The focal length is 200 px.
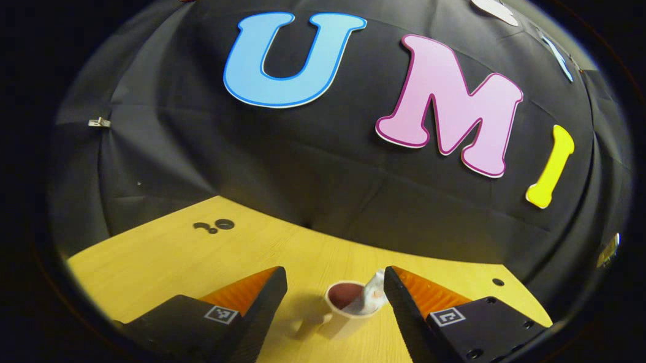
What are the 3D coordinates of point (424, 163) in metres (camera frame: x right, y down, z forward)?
(0.214, -0.044, 0.376)

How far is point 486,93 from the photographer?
272mm

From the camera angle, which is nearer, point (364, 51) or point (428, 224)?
point (364, 51)

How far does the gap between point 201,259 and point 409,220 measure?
46.0 centimetres

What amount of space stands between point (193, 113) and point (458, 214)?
30.83 inches

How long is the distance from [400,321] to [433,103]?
1.338 feet

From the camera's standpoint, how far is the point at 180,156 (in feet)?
1.62

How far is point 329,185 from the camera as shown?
0.45 meters

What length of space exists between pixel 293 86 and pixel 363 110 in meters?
0.16

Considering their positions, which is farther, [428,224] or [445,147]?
[428,224]

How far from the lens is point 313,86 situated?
37.1 cm

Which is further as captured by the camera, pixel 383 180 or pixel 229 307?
pixel 383 180

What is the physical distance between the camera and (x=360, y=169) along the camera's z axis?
0.42 meters

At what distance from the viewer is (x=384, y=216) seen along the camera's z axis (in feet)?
1.45

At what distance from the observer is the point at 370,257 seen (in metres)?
0.44

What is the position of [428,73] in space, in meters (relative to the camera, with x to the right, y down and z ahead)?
(0.211, -0.258, 0.304)

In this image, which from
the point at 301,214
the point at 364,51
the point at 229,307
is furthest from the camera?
the point at 301,214

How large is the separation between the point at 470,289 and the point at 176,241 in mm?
705

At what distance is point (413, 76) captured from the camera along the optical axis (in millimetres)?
317

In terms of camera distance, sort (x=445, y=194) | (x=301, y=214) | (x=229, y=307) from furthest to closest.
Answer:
(x=301, y=214), (x=445, y=194), (x=229, y=307)

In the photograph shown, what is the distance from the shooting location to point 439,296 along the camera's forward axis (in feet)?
0.26

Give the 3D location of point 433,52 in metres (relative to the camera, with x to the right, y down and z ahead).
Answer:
(0.226, -0.315, 0.280)

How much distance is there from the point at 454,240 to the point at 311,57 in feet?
2.06
